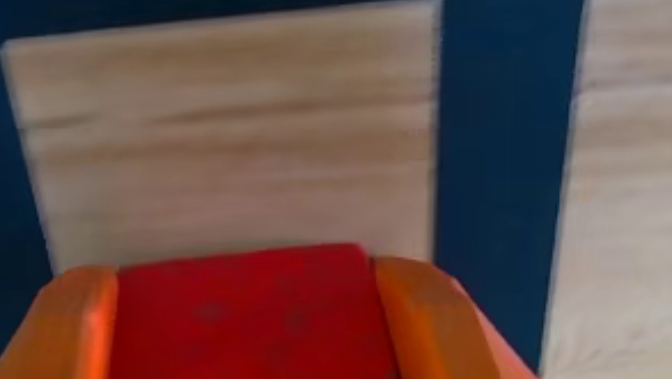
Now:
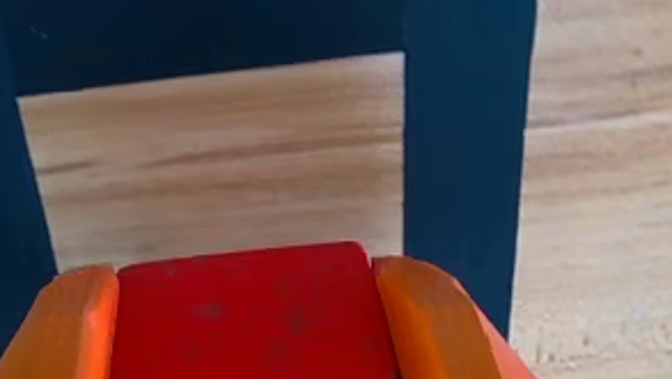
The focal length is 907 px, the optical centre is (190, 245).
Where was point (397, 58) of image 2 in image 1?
[435, 4]
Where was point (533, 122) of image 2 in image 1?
[586, 85]
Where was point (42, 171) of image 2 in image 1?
[31, 126]
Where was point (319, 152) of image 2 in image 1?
[341, 112]
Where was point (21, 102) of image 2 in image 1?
[8, 47]
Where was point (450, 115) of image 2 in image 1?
[492, 74]
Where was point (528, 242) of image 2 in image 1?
[576, 221]
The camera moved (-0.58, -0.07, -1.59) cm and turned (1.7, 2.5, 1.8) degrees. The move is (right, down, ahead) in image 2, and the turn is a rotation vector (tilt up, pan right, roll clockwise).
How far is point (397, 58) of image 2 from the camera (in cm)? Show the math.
Match in image 1: (435, 4)
Lens distortion: small
Without the rotation = (435, 4) rotated by (-1.7, -2.5, -1.8) degrees = (384, 28)
Shift in y = 28 − 58 = -30 px
Pixels from centre = 28 − 245 = -217 px
Depth = (focal length × move down − pixels from centre × move ahead) ÷ shift = (907 × (-0.07) − (-217) × (-1.59)) ÷ (-30) = (-63.49 − 345.03) ÷ (-30) = -408.52 ÷ (-30) = 13.6 cm
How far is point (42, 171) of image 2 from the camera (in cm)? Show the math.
Match in image 1: (31, 126)
Lens distortion: small
Without the rotation = (31, 126) rotated by (-1.7, -2.5, -1.8) degrees = (-13, 158)
Shift in x = -13 − 42 = -55 px
Pixels from centre = -13 − 190 = -203 px
Depth = (focal length × move right − pixels from centre × move ahead) ÷ shift = (907 × (-0.58) − (-203) × (-1.59)) ÷ (-55) = (-526.06 − 322.77) ÷ (-55) = -848.83 ÷ (-55) = 15.4 cm
